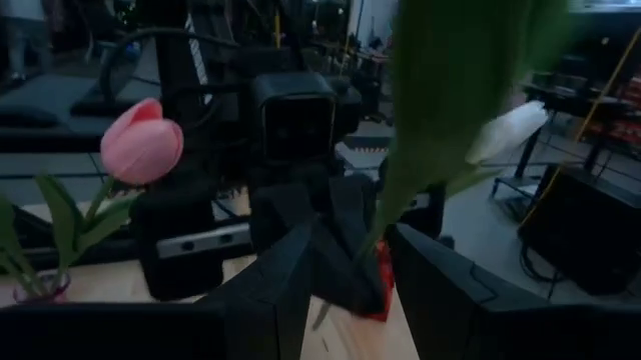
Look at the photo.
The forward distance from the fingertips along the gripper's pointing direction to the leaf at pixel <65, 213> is 9.2 centimetres.
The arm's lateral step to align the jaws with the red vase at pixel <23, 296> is 24.0 centimetres left.
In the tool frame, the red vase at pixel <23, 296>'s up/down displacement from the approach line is 11.3 centimetres down.
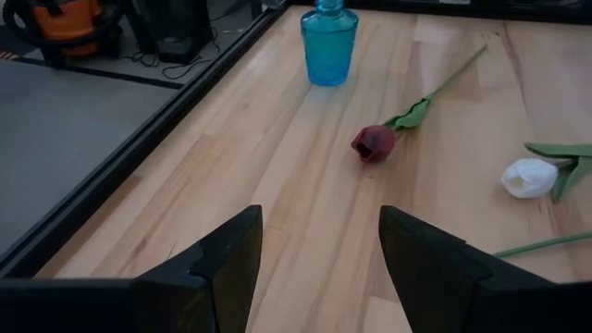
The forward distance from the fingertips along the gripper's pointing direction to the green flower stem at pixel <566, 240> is 10.2 centimetres.
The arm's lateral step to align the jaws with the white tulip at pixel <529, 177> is 17.7 centimetres right.
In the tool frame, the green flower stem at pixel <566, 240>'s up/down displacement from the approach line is 7.5 centimetres down.
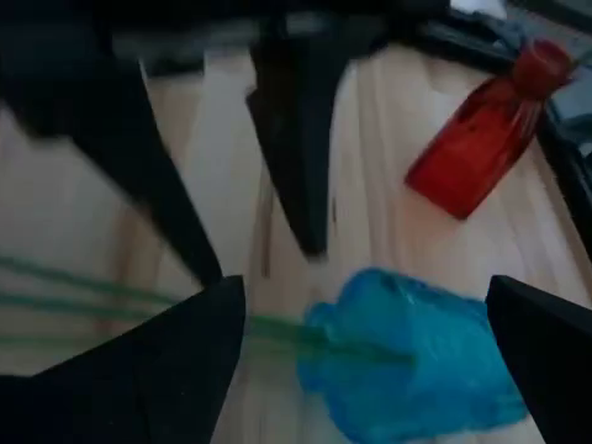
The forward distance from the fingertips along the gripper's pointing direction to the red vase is 14.5 centimetres.
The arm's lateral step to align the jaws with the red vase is 7.4 centimetres right.
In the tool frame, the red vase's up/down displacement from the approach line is 1.3 centimetres up.
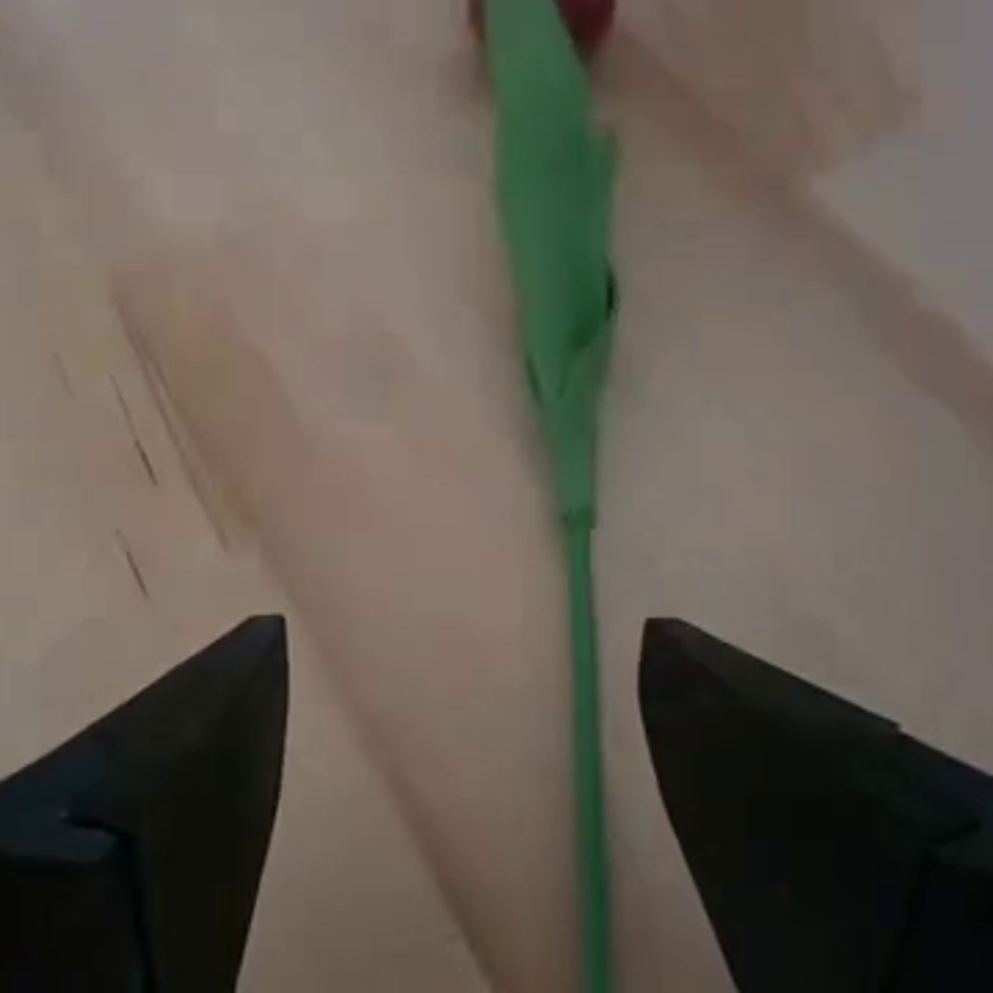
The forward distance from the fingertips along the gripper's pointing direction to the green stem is 5.0 centimetres.
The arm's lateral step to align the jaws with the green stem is 2.1 centimetres right.
